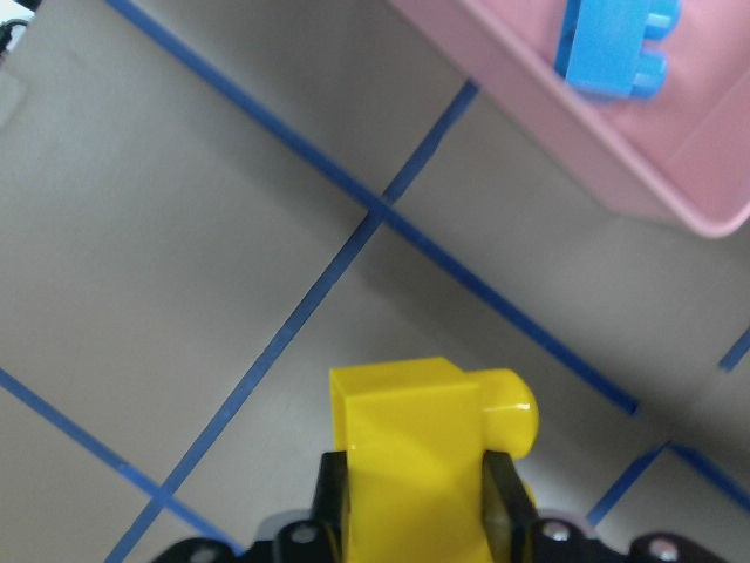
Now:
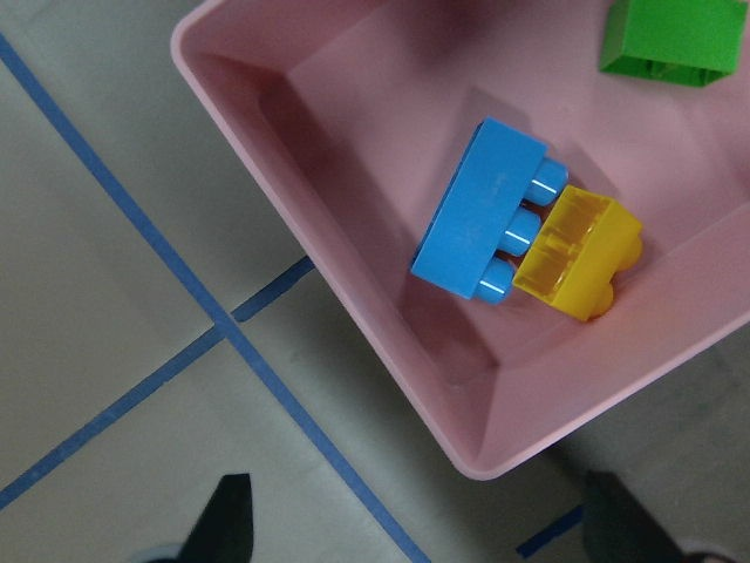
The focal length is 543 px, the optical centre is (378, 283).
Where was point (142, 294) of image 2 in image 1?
[292, 200]
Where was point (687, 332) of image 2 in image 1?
out of view
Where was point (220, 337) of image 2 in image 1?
[379, 220]
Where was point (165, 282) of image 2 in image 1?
[311, 180]
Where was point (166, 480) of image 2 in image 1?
hidden
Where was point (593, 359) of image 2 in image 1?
out of view
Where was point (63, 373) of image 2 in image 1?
[235, 301]
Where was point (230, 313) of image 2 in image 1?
[382, 194]
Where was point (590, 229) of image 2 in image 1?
out of view
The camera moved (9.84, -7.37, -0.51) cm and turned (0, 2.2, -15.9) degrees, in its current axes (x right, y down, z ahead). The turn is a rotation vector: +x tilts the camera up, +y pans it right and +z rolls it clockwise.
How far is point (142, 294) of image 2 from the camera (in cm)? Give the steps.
In image 1: (292, 200)
Lens distortion: small
With the camera's turn undone = (292, 200) rotated by (0, -2.2, 15.9) degrees = (297, 176)
Shift in x = 297 - 142 = 155 px
Pixels from centre = 297 - 378 = -81 px
Depth = (focal length * move right - pixels from centre * move ahead) / shift = (543 * 9.84 - (-81) * (-0.51)) / 155 = (5343.12 - 41.31) / 155 = 5301.81 / 155 = 34.2 cm
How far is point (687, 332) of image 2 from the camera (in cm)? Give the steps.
In image 1: out of view, so can't triangulate
Depth: about 25.3 cm
